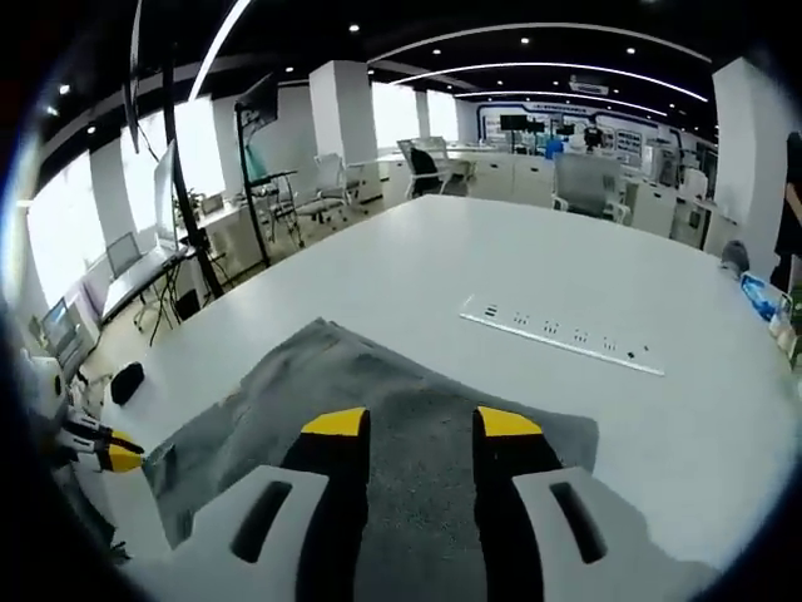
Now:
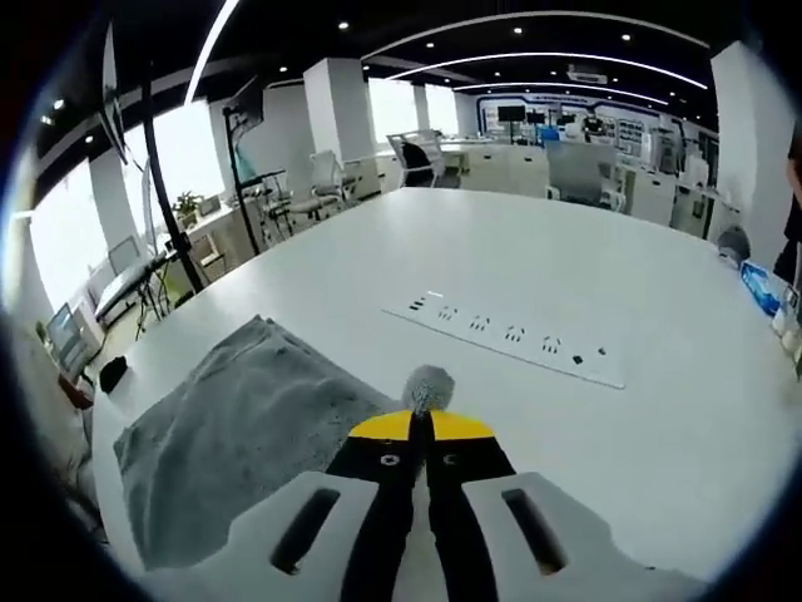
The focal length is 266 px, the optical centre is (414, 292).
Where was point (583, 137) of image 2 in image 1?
[586, 148]
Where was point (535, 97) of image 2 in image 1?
[536, 105]
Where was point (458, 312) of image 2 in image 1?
[530, 318]
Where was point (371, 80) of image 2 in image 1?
[375, 85]
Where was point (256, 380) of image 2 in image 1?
[337, 389]
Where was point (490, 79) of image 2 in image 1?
[492, 87]
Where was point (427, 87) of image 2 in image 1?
[429, 93]
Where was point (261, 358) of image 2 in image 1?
[338, 362]
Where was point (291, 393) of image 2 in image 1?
[388, 400]
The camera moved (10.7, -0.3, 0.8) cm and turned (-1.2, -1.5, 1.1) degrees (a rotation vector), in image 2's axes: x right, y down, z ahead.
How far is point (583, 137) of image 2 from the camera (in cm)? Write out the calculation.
In image 1: (586, 148)
Lens distortion: too large to triangulate
Estimated depth ~ 208.8 cm
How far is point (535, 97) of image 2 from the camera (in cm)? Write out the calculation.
In image 1: (536, 105)
Lens distortion: too large to triangulate
Estimated depth ~ 485.2 cm
